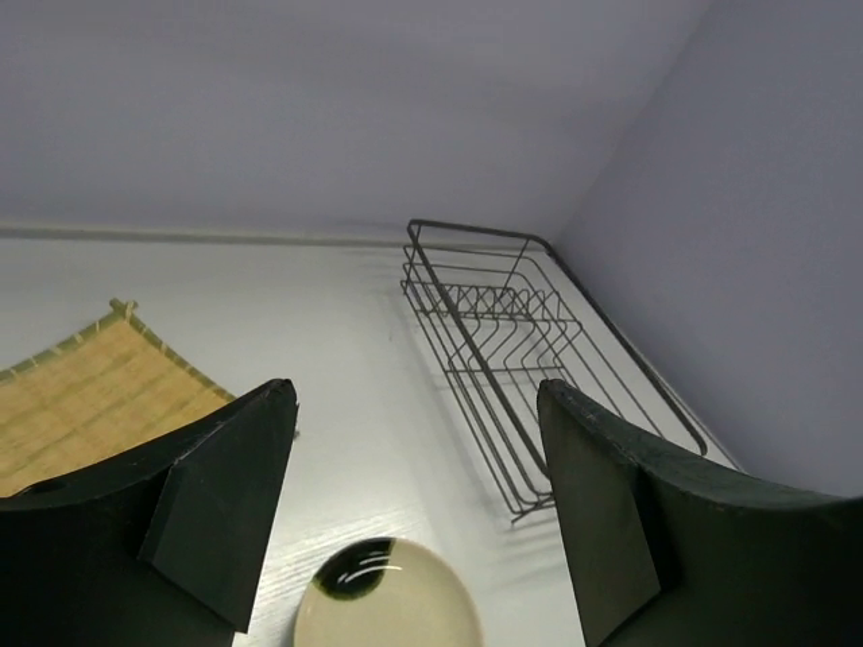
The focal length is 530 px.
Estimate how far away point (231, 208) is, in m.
0.713
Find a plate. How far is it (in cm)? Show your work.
Pixel: (384, 592)
Endpoints: (305, 592), (467, 592)
Span in pixels = 467 - 305 = 162 px
True span ≈ 13.6 cm
Distance = focal length · true span / span in pixels = 530 · 13.6 / 162 = 44.5 cm
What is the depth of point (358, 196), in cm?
79.6
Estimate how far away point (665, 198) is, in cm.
90.5
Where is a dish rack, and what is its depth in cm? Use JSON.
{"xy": [502, 329], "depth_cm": 79.9}
